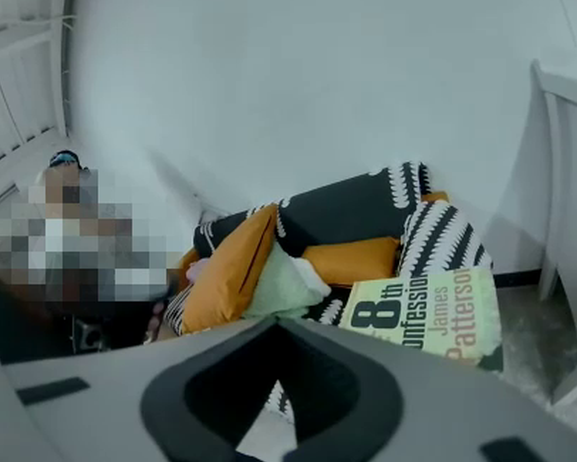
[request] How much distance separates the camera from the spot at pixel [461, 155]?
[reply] The camera's distance to the spot at pixel [461, 155] comes out to 501 mm.
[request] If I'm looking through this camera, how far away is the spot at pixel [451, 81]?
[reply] The image puts the spot at pixel [451, 81] at a depth of 399 mm.
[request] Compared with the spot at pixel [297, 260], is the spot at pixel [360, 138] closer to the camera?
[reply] yes
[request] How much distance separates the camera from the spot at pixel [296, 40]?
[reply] In camera coordinates, the spot at pixel [296, 40] has a depth of 518 mm.
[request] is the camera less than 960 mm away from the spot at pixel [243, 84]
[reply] yes
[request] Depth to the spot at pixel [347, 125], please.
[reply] The spot at pixel [347, 125] has a depth from the camera of 616 mm.
